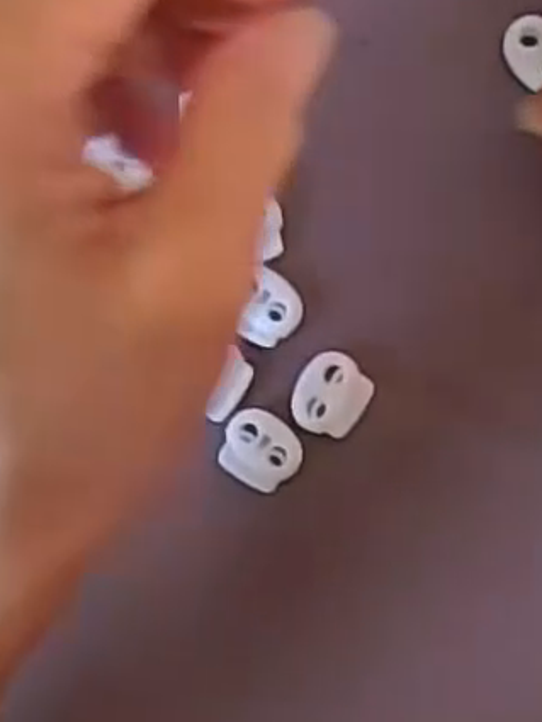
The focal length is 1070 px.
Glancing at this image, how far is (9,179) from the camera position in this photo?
0.544ft

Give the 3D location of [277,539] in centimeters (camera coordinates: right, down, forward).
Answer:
(0.2, 4.9, 29.3)

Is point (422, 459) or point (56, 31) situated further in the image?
point (422, 459)

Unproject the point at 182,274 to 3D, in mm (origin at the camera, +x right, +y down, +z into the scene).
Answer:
(-14, -14, 174)

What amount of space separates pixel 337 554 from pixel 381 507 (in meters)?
0.02

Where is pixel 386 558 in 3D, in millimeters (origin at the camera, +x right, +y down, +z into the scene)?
(32, 54, 291)

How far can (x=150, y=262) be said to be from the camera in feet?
0.56

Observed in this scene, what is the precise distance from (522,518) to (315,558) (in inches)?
2.27

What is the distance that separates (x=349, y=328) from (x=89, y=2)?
14.2cm

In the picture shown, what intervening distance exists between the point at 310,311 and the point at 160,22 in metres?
0.10

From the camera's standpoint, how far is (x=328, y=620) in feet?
0.95

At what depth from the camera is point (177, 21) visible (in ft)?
0.71

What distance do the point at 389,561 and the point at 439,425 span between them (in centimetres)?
4.0

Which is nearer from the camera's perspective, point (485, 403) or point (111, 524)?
point (111, 524)

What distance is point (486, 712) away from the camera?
0.923ft

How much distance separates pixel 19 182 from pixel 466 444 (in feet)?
0.52

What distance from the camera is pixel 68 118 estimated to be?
0.17 m

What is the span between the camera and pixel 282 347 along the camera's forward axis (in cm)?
29.9

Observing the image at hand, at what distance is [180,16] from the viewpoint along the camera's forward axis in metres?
0.22

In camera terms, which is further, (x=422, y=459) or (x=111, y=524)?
(x=422, y=459)

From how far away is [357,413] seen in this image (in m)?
0.29
